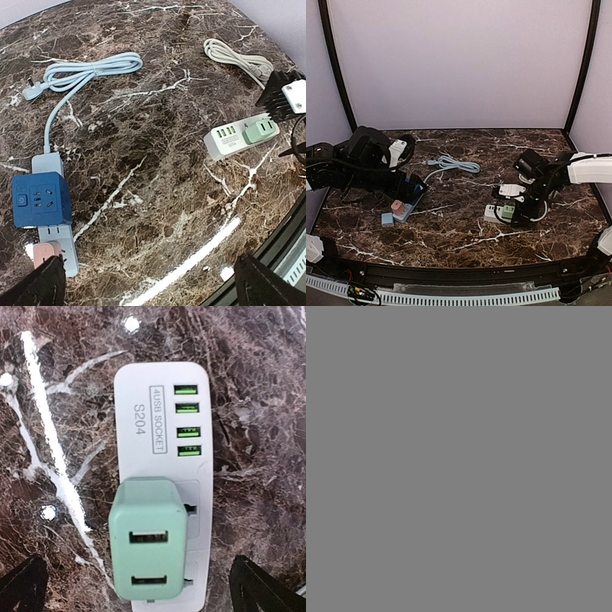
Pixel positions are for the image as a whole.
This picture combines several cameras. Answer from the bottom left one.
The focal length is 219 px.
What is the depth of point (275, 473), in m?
0.140
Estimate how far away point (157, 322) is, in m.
0.128
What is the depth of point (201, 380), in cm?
10.3
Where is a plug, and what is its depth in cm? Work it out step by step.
Location: (148, 538)
Opposite edges: (110, 538), (185, 538)
Apparent span = 185 - 110 = 75 px
Actual span ~ 2.4 cm
Depth = focal length * actual span / apparent span = 219 * 2.4 / 75 = 7.0 cm
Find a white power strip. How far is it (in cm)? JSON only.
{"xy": [160, 401], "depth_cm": 10.5}
